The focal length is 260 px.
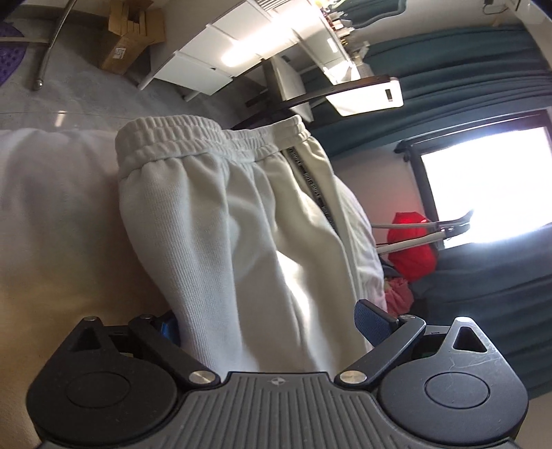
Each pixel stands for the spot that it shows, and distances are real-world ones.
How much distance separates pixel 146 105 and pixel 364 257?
1042 mm

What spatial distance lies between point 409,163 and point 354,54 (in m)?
0.833

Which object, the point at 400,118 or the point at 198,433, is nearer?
the point at 198,433

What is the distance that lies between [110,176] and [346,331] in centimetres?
32.4

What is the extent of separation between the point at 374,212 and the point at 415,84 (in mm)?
1002

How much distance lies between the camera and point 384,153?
163.2cm

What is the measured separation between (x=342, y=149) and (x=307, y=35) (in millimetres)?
969

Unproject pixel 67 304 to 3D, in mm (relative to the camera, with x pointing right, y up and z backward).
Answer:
(-120, -36, -107)

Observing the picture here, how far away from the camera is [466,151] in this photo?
4.639 ft

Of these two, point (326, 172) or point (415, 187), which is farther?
point (415, 187)

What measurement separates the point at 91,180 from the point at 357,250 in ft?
1.650

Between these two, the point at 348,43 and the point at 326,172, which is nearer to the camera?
the point at 326,172

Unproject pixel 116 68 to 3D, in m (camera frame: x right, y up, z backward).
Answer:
(-0.676, 0.722, -0.735)

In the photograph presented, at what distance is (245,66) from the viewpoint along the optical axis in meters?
0.933

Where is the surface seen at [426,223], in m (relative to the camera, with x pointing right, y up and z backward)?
(0.781, 0.088, -1.186)

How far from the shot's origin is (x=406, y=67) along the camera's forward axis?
1343 millimetres

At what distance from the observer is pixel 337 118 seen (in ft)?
5.274

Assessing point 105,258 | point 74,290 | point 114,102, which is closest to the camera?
point 74,290

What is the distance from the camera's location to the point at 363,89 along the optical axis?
963mm

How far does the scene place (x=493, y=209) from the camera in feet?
4.470

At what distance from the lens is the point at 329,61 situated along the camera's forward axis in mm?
1017

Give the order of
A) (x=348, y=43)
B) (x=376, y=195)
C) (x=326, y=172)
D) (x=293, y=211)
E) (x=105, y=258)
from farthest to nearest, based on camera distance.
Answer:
1. (x=376, y=195)
2. (x=348, y=43)
3. (x=326, y=172)
4. (x=293, y=211)
5. (x=105, y=258)

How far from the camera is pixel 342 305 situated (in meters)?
0.331
